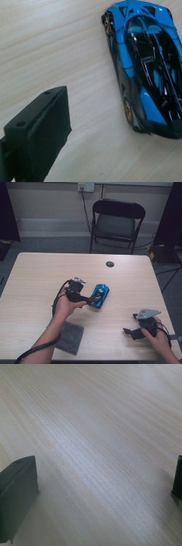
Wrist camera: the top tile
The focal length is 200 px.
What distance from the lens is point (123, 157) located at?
6.01 inches

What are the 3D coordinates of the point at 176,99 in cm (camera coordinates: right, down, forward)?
(6.4, 0.7, 14.0)

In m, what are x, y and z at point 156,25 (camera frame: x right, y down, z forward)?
(0.059, -0.059, 0.169)

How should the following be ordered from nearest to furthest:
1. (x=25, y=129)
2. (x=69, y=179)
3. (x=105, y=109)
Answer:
(x=25, y=129) < (x=69, y=179) < (x=105, y=109)

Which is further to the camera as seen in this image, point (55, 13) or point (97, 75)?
point (55, 13)

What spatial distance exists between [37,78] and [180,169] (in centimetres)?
14.2

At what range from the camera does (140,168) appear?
149mm

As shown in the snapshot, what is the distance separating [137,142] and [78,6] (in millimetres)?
154

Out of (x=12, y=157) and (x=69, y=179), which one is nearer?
(x=12, y=157)

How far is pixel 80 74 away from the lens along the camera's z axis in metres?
0.181

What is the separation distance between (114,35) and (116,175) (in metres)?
0.114

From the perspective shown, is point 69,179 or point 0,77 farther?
point 0,77

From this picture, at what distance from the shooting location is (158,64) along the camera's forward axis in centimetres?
15.1

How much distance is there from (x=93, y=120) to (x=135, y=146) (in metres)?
0.041

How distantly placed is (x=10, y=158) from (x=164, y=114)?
10.5 centimetres

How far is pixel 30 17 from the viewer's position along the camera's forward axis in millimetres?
206

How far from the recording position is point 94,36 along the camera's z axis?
199 millimetres

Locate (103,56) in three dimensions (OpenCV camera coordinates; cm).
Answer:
(1.2, -3.4, 19.0)

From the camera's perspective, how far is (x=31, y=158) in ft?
0.224

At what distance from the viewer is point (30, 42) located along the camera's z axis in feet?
0.635

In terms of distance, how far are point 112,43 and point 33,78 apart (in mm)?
75

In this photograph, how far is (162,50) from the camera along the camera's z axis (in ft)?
0.513

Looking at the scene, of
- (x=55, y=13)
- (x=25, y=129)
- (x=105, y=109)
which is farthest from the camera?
(x=55, y=13)
